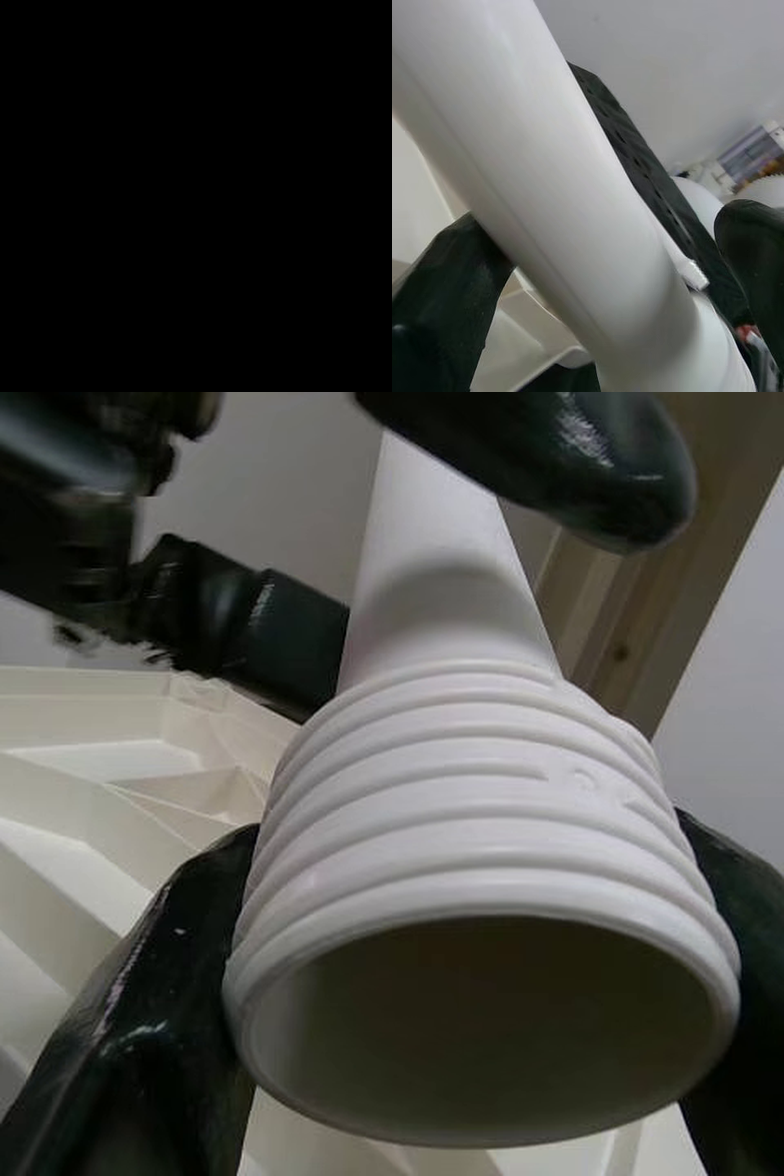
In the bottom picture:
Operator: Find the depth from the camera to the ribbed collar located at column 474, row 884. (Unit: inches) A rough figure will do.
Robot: 2in
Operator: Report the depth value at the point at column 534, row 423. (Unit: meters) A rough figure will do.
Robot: 0.06m
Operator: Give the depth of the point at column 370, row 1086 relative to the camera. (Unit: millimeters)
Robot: 72mm
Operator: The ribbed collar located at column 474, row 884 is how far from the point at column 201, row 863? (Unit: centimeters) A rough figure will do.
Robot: 3cm
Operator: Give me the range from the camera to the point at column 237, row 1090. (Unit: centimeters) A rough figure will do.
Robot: 7cm
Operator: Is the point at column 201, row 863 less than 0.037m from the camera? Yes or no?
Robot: No
